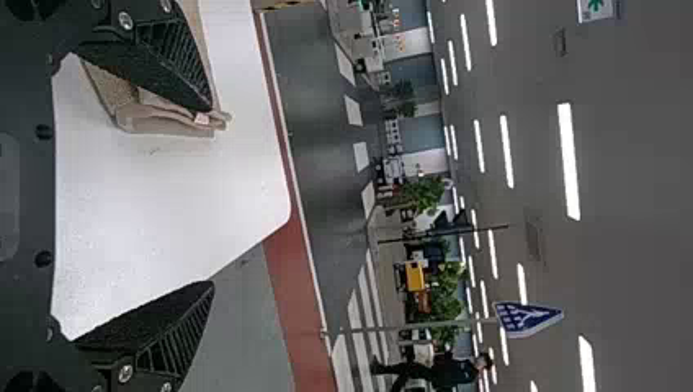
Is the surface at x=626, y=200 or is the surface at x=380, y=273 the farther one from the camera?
The surface at x=380, y=273 is the more distant one.
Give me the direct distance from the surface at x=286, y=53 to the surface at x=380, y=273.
Roughly 4.78 m in a straight line.
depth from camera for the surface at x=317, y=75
The depth is 4.88 m.
